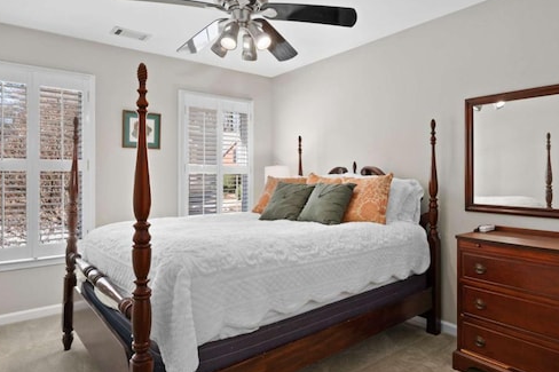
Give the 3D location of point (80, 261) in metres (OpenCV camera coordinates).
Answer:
(-1.37, 0.52, 2.68)

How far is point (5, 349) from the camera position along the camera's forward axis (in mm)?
2884

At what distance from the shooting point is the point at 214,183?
15.2 feet

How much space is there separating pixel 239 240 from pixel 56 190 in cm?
246

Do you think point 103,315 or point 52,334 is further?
point 52,334

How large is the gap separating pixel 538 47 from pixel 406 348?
237 cm

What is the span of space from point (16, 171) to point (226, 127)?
219 centimetres

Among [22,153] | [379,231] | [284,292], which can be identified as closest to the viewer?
[284,292]

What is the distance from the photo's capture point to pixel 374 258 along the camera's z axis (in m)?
2.56

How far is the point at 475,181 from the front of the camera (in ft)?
9.65

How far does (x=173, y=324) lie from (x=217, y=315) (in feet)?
0.71

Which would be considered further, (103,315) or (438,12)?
(438,12)

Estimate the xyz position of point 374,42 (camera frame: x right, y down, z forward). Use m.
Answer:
(0.94, -1.42, 3.71)

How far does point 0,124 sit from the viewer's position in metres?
3.37

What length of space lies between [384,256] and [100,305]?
6.07ft

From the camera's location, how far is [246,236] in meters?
2.15

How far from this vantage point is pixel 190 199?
14.6 feet

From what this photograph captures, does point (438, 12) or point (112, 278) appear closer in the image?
point (112, 278)

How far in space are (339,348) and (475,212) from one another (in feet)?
5.06

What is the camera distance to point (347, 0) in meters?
2.85

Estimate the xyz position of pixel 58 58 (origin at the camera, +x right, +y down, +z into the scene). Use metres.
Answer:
(-2.07, -1.20, 3.63)

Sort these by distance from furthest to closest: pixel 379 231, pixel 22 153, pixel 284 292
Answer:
pixel 22 153
pixel 379 231
pixel 284 292

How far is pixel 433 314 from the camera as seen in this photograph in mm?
3076
